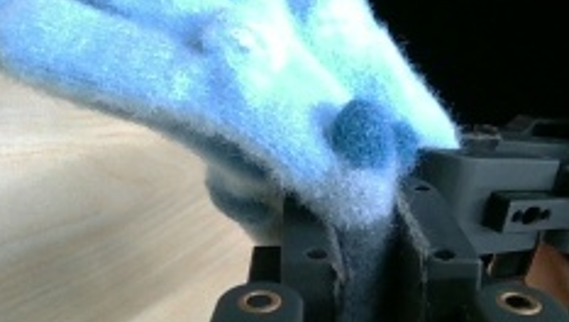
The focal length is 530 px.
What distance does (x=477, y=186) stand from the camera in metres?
0.111

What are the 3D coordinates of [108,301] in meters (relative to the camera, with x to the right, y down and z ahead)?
(-0.065, 0.052, 0.197)

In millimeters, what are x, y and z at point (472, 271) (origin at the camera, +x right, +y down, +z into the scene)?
(26, 15, 70)

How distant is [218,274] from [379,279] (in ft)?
0.543

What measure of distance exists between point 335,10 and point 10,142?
0.145m

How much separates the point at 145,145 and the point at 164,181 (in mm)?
19

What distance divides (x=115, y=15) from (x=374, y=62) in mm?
46

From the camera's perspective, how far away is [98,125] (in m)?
0.230

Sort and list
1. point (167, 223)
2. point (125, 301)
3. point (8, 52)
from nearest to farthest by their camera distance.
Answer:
point (8, 52)
point (125, 301)
point (167, 223)

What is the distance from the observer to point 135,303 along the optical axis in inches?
8.06

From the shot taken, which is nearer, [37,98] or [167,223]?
[37,98]

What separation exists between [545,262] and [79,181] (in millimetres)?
176

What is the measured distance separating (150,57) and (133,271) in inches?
5.80

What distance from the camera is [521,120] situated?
0.644 feet

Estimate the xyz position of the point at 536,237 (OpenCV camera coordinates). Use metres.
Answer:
(0.065, 0.020, 0.132)

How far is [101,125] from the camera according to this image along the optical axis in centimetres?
23.1

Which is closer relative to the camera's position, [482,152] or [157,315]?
[482,152]

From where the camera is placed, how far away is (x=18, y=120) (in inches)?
7.91

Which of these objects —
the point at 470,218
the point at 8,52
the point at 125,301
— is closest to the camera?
the point at 8,52

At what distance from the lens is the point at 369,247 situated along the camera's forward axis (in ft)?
0.300

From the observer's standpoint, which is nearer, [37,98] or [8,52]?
[8,52]

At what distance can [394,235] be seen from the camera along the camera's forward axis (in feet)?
0.300

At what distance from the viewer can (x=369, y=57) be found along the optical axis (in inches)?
3.92
